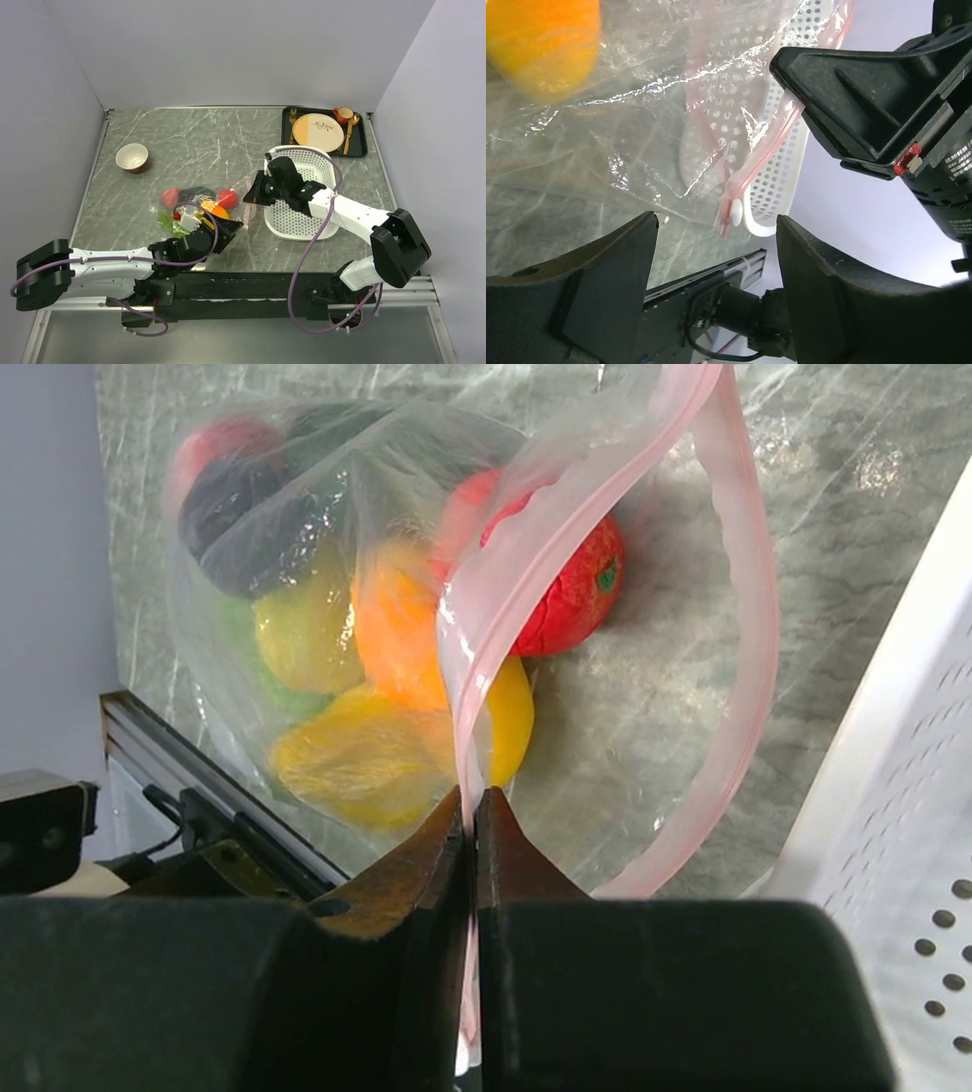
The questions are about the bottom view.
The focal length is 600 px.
Question: Check whether the red tomato located at [571, 591] lies right of the TCP. (yes/no)
Answer: Yes.

Question: Ignoring left-right and up-down, how far ahead of the fingers along the gripper's pointing direction is the red tomato located at [571, 591]?
Answer: 7.8 centimeters from the fingertips.

